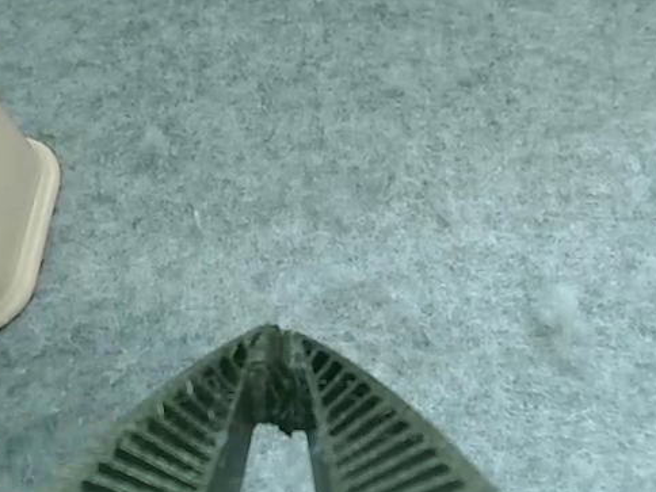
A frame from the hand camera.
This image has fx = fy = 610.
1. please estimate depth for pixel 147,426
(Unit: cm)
9 cm
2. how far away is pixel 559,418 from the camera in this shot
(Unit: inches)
7 in
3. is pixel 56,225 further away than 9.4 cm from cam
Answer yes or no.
yes
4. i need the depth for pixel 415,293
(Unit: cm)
20 cm
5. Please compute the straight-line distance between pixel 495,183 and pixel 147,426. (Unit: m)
0.16 m
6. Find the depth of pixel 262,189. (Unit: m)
0.21 m
